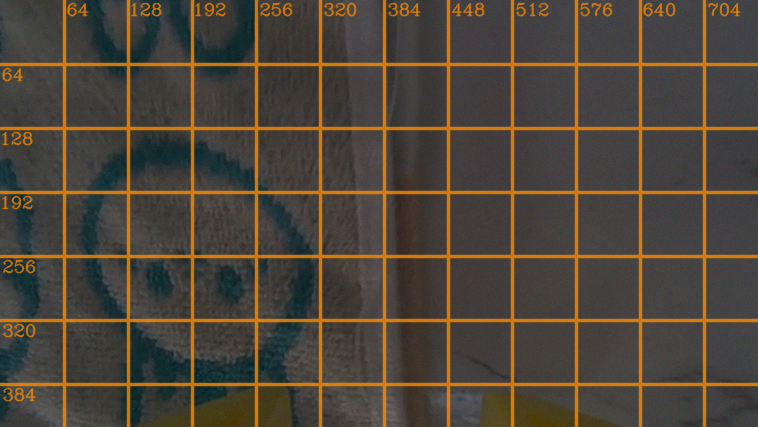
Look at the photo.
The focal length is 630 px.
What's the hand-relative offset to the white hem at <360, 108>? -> Left by 5 mm, up by 36 mm and forward by 38 mm.
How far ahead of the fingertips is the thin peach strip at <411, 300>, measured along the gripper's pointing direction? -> 26 mm.
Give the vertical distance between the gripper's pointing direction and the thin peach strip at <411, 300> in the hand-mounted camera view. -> Up by 3 mm.
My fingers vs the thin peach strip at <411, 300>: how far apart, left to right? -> Right by 4 mm.
